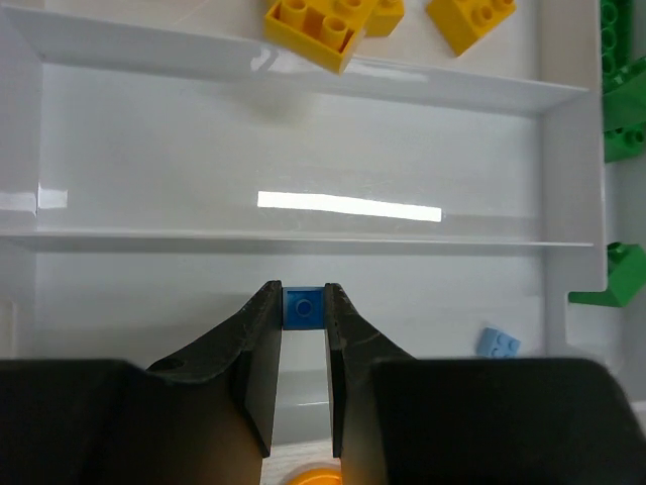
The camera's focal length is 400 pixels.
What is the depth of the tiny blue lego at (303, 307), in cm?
14.3
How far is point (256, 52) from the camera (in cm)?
17.0
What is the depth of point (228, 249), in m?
0.183
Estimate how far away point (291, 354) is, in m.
0.189
